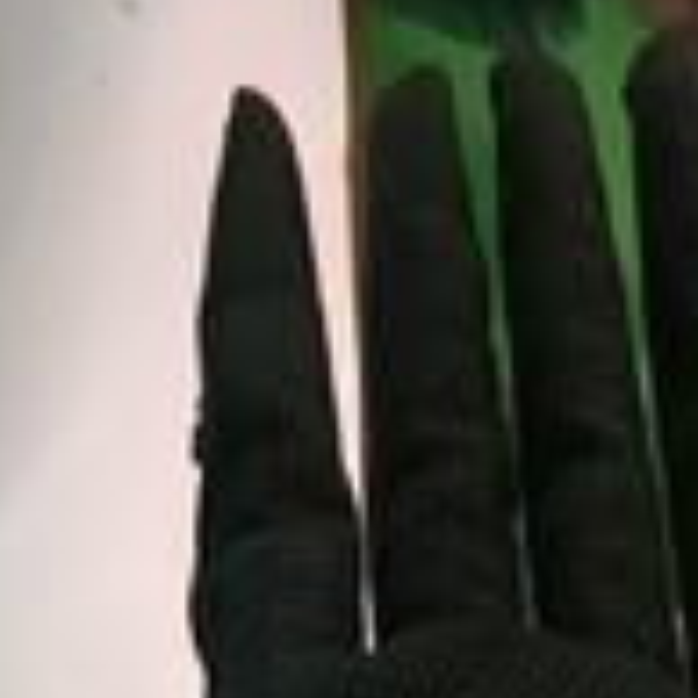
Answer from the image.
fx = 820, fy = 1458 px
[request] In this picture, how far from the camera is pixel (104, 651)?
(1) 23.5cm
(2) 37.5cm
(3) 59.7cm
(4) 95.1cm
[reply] (1) 23.5cm
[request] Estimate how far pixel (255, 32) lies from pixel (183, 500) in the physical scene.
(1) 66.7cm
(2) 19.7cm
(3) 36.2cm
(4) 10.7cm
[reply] (4) 10.7cm
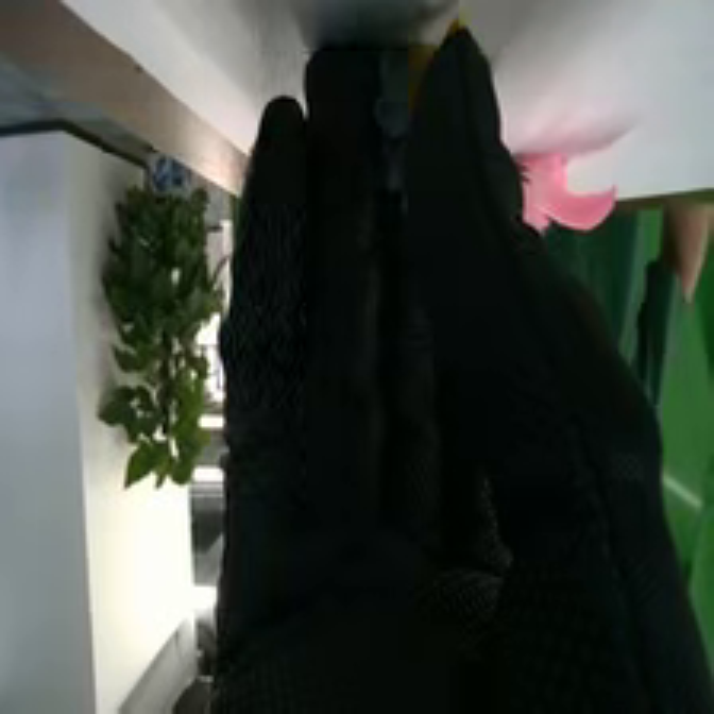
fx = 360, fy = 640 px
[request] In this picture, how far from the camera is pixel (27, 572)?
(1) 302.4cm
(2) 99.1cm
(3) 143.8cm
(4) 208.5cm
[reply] (4) 208.5cm
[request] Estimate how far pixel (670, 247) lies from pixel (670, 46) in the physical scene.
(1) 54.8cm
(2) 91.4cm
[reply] (2) 91.4cm
